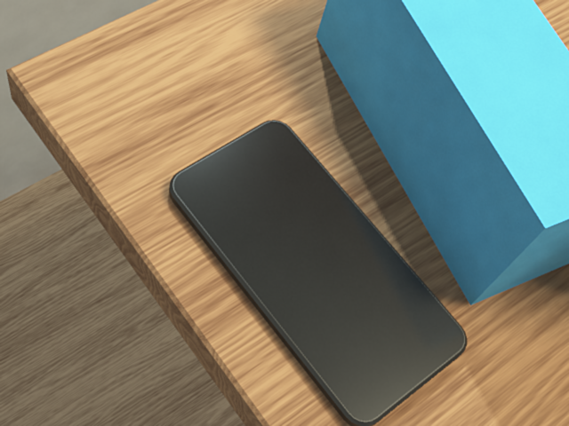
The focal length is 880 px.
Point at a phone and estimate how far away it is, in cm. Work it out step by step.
Position in the image: (318, 272)
Edge pixels: (223, 146), (416, 391)
Apparent size = √((416 − 223)² + (391 − 146)²) = 312 px
Actual size ≈ 14.9 cm
Depth = focal length × actual size ÷ apparent size = 880 × 14.9 ÷ 312 = 42.0 cm
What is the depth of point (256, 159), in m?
0.43
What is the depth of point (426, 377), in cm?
39.8
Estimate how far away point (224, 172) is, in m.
0.43
